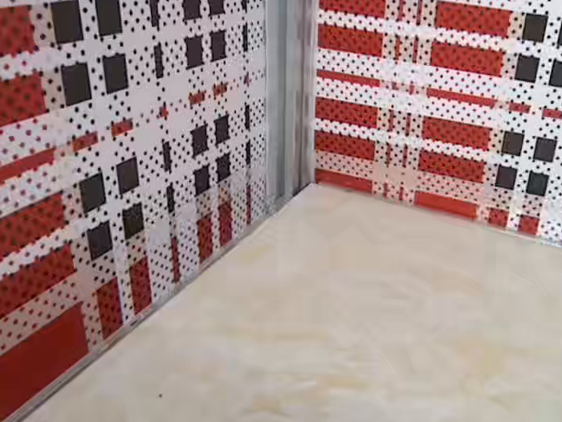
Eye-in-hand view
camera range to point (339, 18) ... 52.0cm.
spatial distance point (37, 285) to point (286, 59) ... 28.0cm.
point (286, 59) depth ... 52.3cm.
